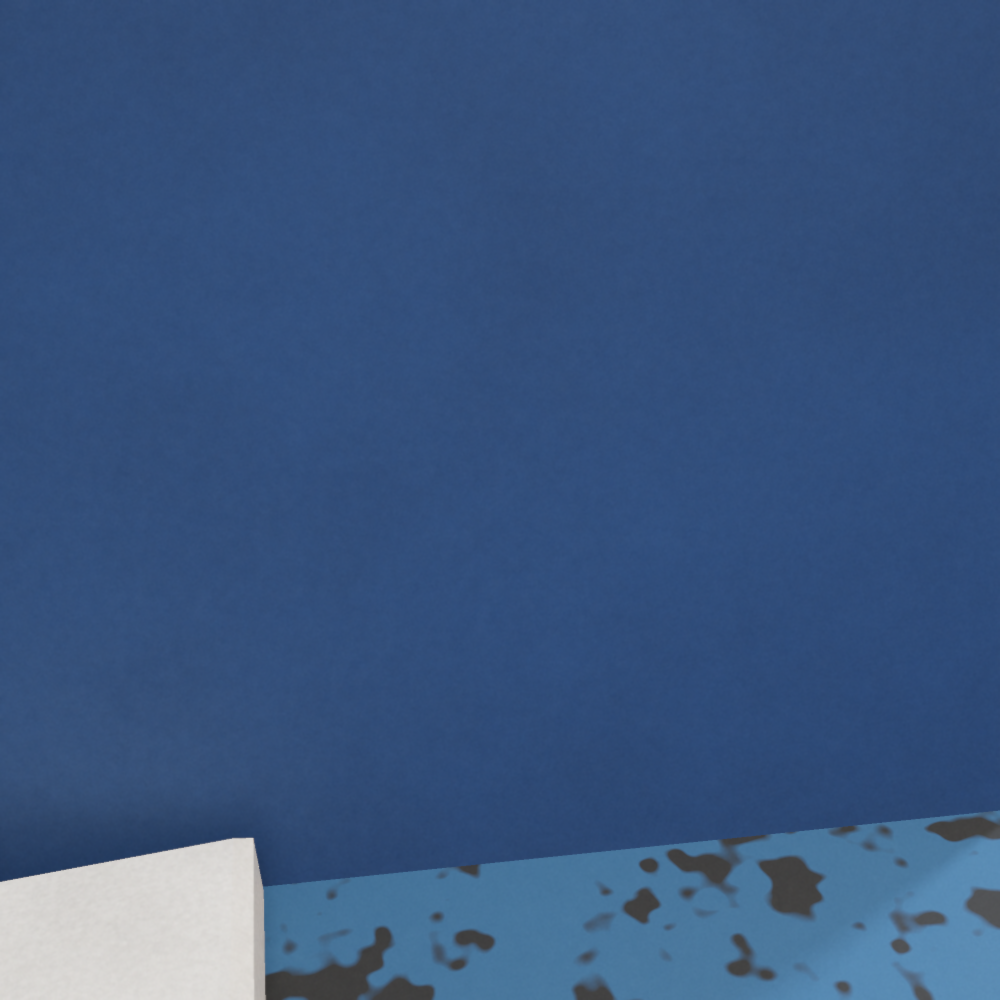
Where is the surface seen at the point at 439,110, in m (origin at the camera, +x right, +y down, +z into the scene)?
(-0.006, -0.036, 0.106)

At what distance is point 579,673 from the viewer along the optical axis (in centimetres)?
13.1

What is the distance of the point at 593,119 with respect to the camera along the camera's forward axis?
0.351ft

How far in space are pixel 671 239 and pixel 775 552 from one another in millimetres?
37

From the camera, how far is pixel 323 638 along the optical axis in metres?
0.127

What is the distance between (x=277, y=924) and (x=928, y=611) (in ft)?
0.277

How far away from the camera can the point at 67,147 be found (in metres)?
0.105

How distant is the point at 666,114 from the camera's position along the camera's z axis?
10.7 centimetres

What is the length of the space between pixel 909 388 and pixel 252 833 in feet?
0.300

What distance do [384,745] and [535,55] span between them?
77 millimetres

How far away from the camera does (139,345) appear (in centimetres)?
11.2

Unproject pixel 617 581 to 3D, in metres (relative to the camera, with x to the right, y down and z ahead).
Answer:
(0.013, 0.009, 0.126)

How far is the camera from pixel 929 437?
0.401 ft

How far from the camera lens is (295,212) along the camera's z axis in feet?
0.356

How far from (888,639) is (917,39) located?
0.214ft

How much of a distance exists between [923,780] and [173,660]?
0.092m

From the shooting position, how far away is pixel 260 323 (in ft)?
0.369

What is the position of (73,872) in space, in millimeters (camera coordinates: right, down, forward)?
(-48, 42, 126)
